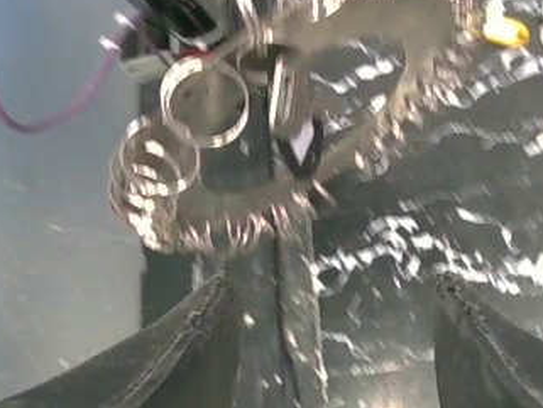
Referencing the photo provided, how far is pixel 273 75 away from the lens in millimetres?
180

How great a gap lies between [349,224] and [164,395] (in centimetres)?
43.2

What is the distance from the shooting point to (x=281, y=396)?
49.4 cm

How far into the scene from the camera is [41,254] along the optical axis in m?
0.624

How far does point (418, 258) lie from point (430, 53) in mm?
288

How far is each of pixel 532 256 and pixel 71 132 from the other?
442 mm

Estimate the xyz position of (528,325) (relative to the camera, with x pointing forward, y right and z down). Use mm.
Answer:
(436, 175, 83)

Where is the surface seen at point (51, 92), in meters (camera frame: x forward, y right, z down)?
(0.693, -0.220, -0.113)

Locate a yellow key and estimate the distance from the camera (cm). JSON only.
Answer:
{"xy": [503, 29], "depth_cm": 51.4}

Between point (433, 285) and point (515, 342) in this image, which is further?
point (433, 285)

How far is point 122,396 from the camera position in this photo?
0.269 ft

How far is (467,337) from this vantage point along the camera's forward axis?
107 millimetres

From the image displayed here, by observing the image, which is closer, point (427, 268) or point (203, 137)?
point (203, 137)

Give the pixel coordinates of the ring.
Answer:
[367, 99]

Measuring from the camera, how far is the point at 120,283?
579 millimetres

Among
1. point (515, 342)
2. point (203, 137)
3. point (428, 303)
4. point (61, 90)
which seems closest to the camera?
point (515, 342)

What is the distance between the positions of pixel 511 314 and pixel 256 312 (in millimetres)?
194

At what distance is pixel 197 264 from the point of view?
55.5cm

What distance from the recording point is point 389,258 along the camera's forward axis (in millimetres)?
492
